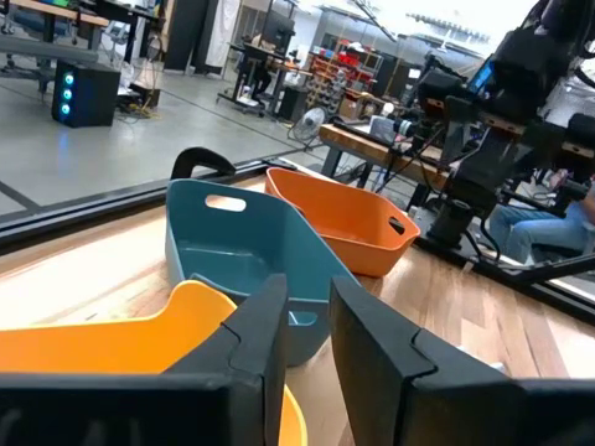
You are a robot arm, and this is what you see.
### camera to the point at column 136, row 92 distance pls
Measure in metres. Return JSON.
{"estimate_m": 4.26}

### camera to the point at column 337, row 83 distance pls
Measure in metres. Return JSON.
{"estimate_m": 4.49}

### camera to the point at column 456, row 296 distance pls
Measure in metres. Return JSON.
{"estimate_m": 0.57}

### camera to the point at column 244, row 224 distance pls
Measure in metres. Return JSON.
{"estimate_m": 0.47}

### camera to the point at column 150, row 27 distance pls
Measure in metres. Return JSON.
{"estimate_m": 4.34}

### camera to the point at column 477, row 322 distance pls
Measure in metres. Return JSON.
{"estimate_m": 0.52}

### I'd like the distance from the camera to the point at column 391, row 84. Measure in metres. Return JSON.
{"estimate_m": 4.35}

